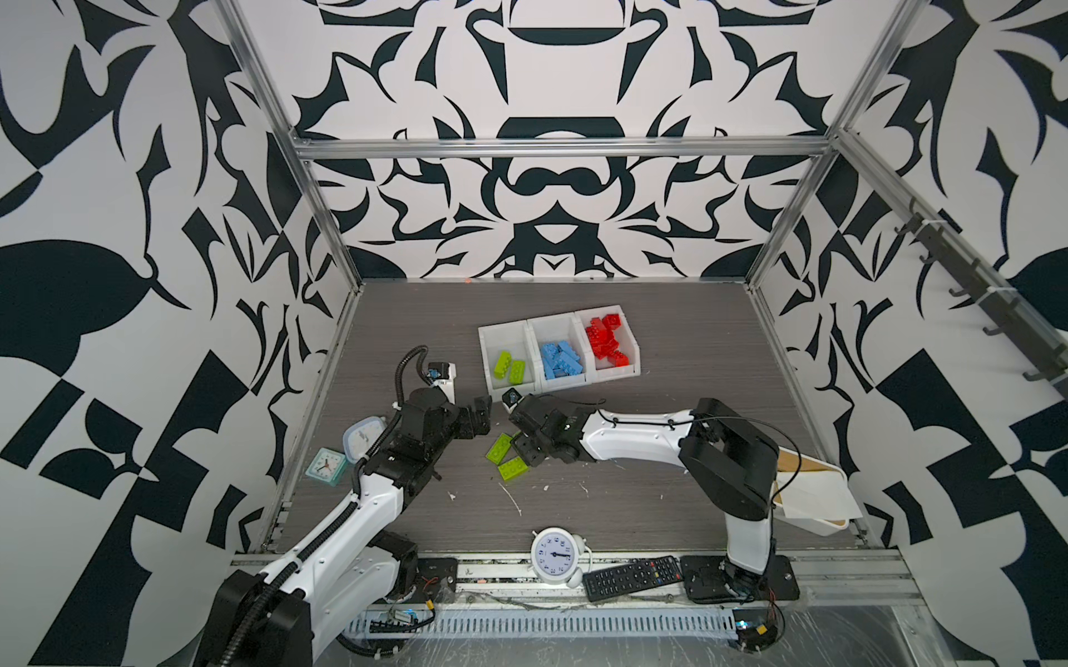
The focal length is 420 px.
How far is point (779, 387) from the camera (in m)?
1.050
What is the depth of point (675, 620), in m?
0.721
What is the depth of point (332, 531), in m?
0.488
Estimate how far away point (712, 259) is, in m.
1.243
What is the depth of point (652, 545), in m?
0.798
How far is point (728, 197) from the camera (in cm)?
108.6
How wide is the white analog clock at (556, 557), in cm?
8.8
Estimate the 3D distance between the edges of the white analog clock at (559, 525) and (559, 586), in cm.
9.5
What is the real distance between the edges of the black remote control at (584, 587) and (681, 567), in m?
0.182
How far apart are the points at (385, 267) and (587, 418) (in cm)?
85.0
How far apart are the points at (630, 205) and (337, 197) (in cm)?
74.6
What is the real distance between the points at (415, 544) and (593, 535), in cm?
33.2
